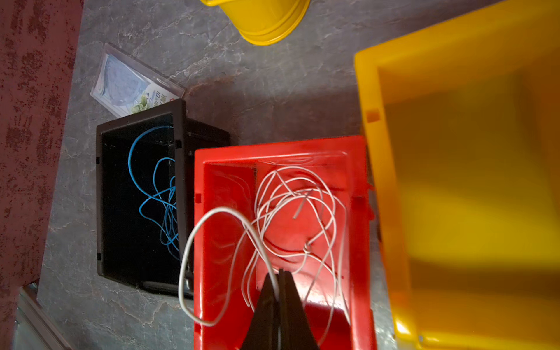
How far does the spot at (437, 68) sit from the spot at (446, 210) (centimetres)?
9.9 centimetres
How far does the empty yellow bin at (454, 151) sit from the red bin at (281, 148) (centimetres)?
13.6 centimetres
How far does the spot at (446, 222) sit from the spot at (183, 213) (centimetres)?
20.4 centimetres
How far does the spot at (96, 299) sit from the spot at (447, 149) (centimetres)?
51.1 centimetres
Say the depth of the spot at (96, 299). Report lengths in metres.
0.325 metres
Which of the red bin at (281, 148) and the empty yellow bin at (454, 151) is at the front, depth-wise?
the red bin
